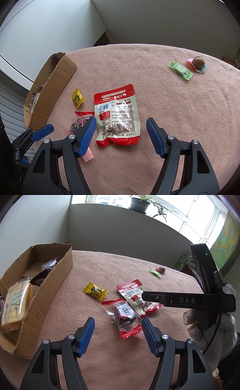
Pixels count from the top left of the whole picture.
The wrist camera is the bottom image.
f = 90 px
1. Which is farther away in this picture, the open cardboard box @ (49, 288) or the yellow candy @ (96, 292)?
The more distant is the yellow candy.
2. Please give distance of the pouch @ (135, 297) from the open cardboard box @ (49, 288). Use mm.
I'd say 171 mm.
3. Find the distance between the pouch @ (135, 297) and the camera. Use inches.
8 in.
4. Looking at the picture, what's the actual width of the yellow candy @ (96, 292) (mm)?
It measures about 24 mm.
